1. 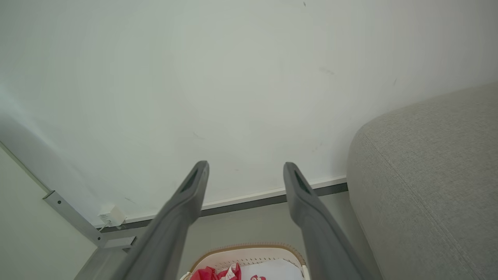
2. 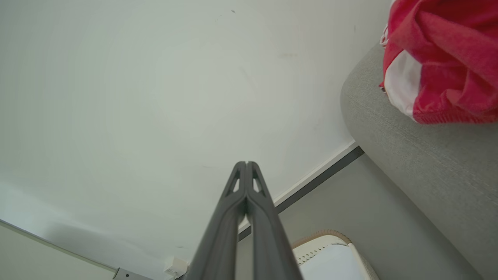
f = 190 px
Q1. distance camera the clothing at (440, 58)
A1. 14.2 cm.

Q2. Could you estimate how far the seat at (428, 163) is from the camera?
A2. 20.5 cm.

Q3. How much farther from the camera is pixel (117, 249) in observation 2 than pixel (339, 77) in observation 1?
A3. 43.6 cm.

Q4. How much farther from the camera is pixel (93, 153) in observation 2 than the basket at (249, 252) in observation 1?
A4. 14.6 cm.

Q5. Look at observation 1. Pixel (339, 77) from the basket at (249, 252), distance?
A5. 51.3 cm.

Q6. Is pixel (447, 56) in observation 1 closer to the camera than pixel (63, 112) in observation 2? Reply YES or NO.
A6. YES.

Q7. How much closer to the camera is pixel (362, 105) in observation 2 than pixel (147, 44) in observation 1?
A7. 17.4 cm.

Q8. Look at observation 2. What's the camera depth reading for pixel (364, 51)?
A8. 48.0 cm.

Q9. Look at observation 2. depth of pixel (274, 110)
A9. 56.5 cm.

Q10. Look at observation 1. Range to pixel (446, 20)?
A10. 38.8 cm.

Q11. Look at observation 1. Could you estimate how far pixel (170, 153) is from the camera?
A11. 68.3 cm.

